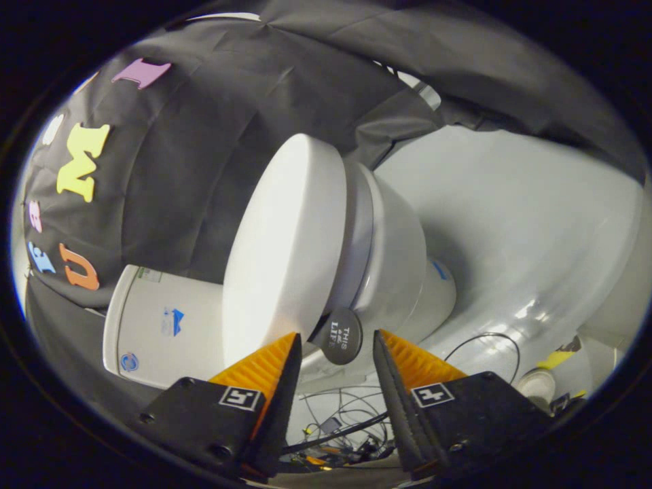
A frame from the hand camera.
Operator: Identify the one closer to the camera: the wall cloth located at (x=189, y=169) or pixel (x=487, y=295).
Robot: pixel (x=487, y=295)
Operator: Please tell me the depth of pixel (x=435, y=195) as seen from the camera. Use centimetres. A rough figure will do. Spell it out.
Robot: sixty centimetres
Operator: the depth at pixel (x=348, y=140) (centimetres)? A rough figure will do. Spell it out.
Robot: eighty-eight centimetres
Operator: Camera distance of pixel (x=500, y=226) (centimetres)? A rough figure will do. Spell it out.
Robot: forty-one centimetres
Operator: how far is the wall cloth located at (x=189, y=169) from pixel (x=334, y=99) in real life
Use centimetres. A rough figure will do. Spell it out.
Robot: sixty-nine centimetres
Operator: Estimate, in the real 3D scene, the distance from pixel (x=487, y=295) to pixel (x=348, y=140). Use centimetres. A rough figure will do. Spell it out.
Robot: eighty-eight centimetres
